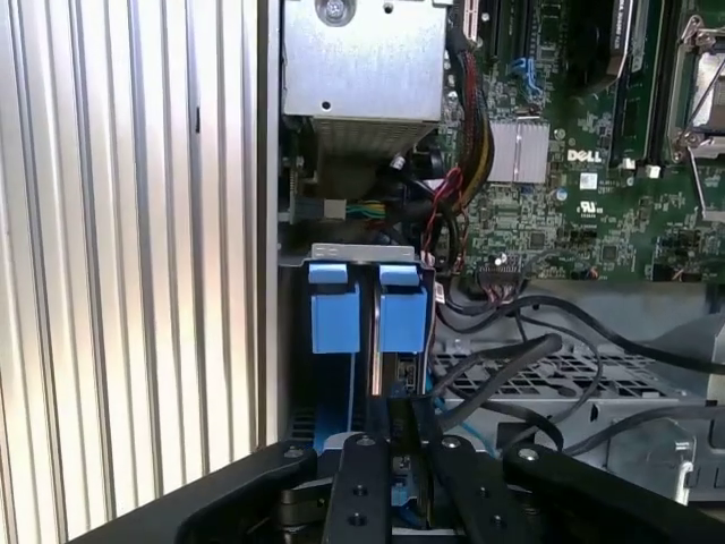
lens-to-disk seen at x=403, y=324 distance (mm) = 199
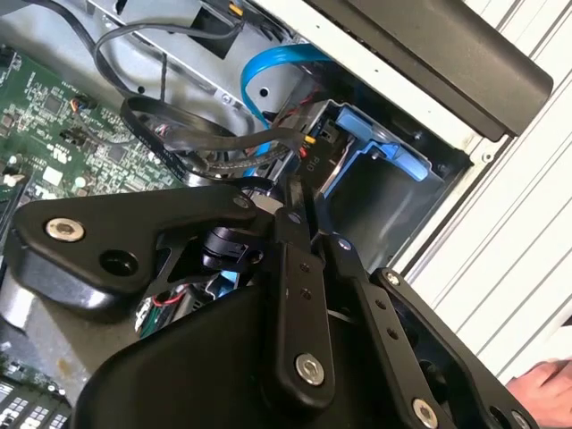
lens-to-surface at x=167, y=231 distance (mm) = 87
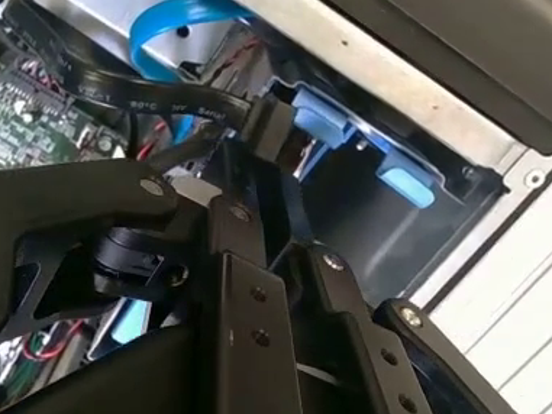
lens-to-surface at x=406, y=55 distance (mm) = 141
